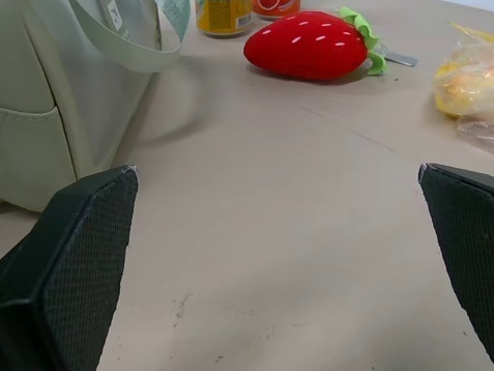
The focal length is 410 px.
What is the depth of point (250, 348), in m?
0.16
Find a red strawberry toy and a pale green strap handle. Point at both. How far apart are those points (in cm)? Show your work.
Red strawberry toy: pixel (309, 45), depth ≈ 33.9 cm
Pale green strap handle: pixel (134, 57), depth ≈ 22.2 cm
Gap across the image ≈ 11.9 cm
Depth gap = 33.9 − 22.2 = 11.7 cm
Total distance = √(gap across the image² + depth gap²) = √(11.9² + 11.7²) = 16.7 cm
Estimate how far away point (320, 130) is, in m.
0.29
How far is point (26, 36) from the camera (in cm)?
16.7
